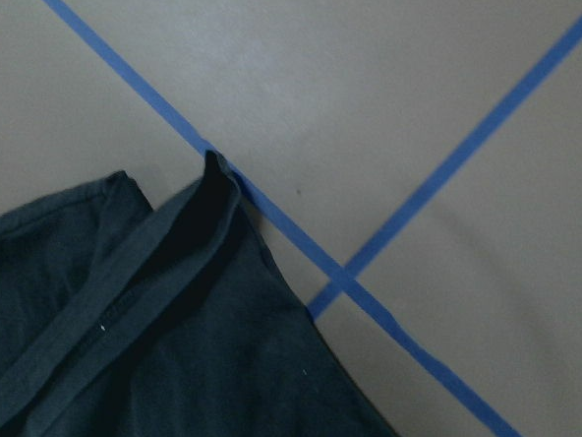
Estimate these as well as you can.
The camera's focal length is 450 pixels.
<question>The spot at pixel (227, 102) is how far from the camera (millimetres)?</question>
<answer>approximately 301mm</answer>
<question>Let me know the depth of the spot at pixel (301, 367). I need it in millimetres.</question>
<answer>approximately 260mm</answer>
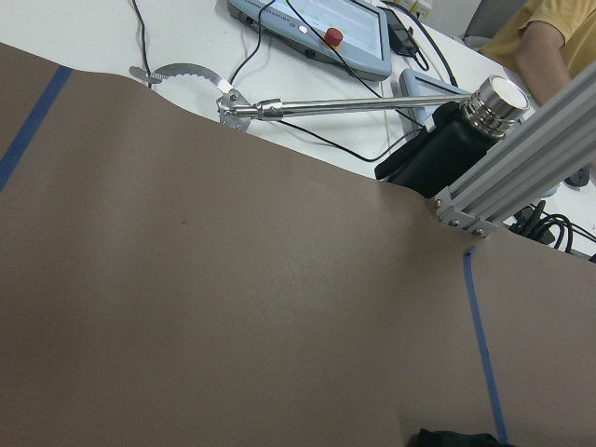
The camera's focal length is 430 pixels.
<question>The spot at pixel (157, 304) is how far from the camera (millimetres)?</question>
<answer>approximately 281mm</answer>
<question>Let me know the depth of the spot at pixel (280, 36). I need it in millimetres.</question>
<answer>approximately 688mm</answer>
